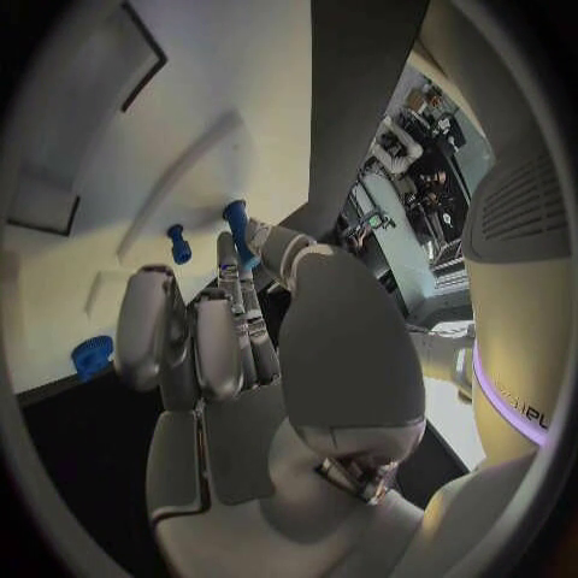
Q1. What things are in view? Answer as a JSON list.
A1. ["robot hand", "robot arm", "blue parts", "white table", "black corner markings"]

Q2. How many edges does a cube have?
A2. Twelve edges

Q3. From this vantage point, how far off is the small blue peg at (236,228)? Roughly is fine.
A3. 12 centimeters.

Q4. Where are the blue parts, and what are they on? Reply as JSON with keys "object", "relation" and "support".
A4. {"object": "small blue peg-like part", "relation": "on", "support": "white table"}

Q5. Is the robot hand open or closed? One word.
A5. Closed

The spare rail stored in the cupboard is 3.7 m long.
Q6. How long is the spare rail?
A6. The spare rail is 3.7 m long.

